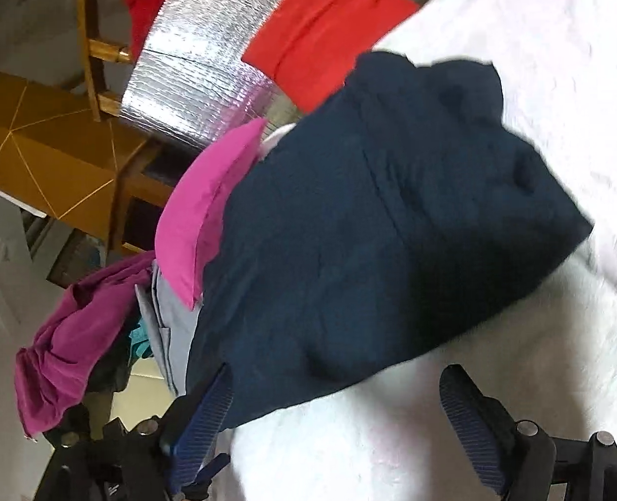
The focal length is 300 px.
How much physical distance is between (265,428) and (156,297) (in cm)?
67.5

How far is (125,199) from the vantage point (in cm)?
92.4

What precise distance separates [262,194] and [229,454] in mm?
344

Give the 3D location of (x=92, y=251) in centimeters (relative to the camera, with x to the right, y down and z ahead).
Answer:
(-333.1, -8.0, 378.9)

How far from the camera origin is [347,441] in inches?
7.13

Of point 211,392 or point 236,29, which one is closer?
point 211,392

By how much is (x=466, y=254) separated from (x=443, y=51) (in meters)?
0.295

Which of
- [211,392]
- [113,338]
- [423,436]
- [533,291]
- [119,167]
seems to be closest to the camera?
[211,392]

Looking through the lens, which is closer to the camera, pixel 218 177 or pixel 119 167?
pixel 218 177

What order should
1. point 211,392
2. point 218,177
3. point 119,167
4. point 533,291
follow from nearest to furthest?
point 211,392 < point 533,291 < point 218,177 < point 119,167

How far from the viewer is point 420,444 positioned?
0.440 feet

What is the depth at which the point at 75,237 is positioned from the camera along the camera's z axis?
12.094ft

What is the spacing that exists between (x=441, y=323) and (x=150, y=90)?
3.638 ft

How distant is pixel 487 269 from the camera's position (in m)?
0.122

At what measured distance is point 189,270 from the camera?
22.68 inches

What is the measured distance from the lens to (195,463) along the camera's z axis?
0.068 m

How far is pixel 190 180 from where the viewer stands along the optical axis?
23.86 inches

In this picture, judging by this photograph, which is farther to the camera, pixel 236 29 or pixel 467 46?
pixel 236 29

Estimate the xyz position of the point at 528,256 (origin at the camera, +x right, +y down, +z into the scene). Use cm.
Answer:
(9.6, 0.0, 10.8)

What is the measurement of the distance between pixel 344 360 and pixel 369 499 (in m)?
0.097

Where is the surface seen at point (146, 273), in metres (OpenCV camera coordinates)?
(-0.539, 0.064, 0.901)

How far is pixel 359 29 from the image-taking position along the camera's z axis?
544 mm

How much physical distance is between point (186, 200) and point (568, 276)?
624mm
